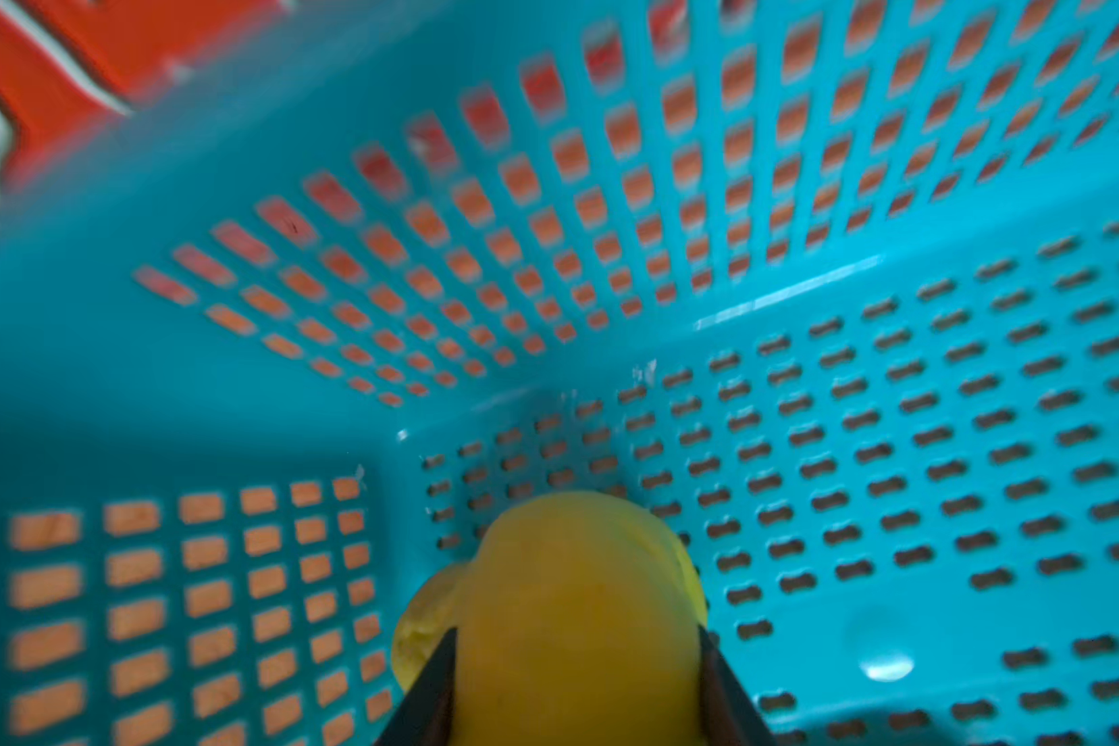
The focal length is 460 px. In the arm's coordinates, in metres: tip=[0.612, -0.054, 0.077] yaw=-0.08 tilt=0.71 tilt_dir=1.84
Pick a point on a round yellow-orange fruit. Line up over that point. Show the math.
Round yellow-orange fruit: at (577, 701)
Going straight down, the gripper lands at: (569, 653)
Error right in the picture ≈ 0.007 m
Error up in the picture ≈ 0.000 m
Picture right, in the arm's axes = (cos(yaw), sin(yaw)) = (cos(-0.08), sin(-0.08)) = (0.997, -0.080)
Picture up, in the arm's axes = (-sin(yaw), cos(yaw)) = (0.080, 0.997)
Move = error right * picture right + error up * picture up = 0.007 * (0.997, -0.080) + 0.000 * (0.080, 0.997) = (0.007, -0.001) m
New position = tip + move = (0.612, -0.054) + (0.007, -0.001) = (0.619, -0.055) m
Length of the move = sqrt(0.007^2 + (-0.001)^2) = 0.007 m
Lined up already (within 0.02 m)? 0.007 < 0.02, so yes
